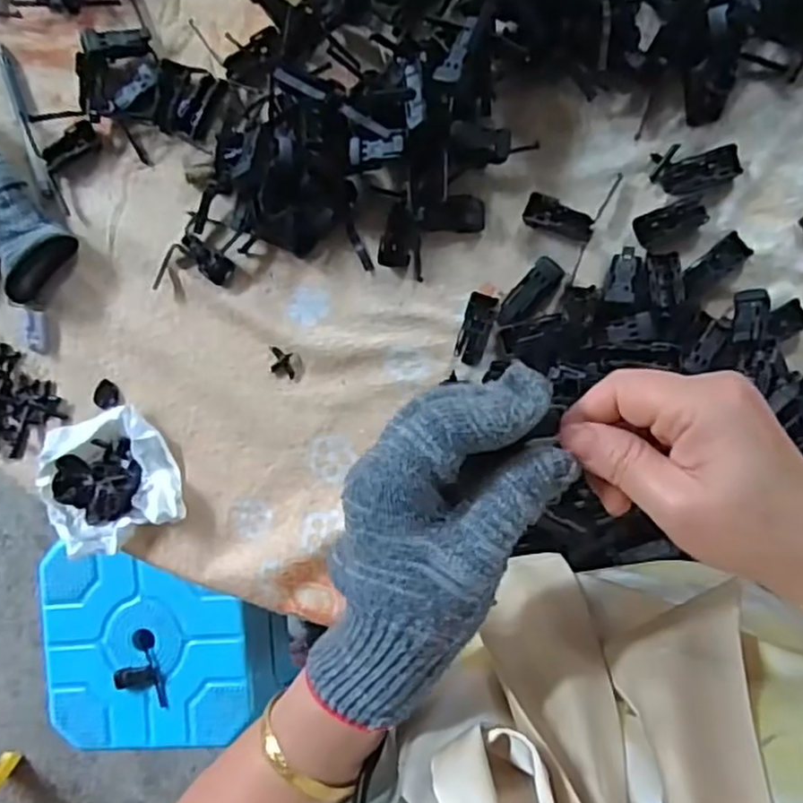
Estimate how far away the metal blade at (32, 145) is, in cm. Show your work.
Opposite edges: (6, 48), (63, 218)
Physical span ≈ 13.5 cm
Span in pixels = √((63 - 6)² + (218 - 48)²) = 179 px
Focal length ≈ 710 px
Distance = focal length × physical span / span in pixels = 710 × 13.5 / 179 = 53.5 cm
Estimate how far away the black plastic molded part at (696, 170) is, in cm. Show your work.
Opposite edges: (649, 176), (742, 169)
Physical span ≈ 6.1 cm
Span in pixels = √((742 - 649)² + (176 - 169)²) = 93 px
Distance = focal length × physical span / span in pixels = 710 × 6.1 / 93 = 46.6 cm
